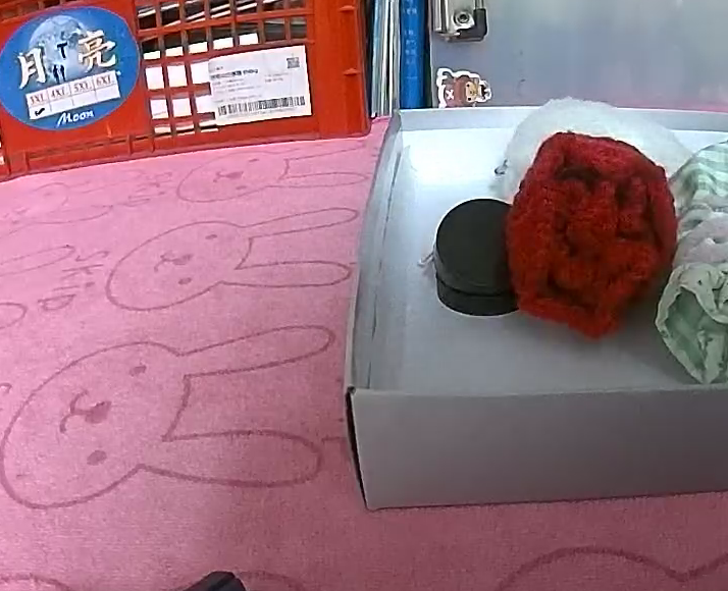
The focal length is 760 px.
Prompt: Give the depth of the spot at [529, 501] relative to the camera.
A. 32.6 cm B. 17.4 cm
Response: B. 17.4 cm

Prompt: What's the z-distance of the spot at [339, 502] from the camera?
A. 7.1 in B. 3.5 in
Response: A. 7.1 in

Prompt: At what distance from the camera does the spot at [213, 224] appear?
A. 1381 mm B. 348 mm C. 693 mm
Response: B. 348 mm

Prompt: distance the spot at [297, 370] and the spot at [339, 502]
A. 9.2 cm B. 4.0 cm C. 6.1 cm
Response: C. 6.1 cm

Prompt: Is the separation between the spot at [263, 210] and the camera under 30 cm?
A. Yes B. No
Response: B. No

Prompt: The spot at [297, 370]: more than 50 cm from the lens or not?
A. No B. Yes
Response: A. No

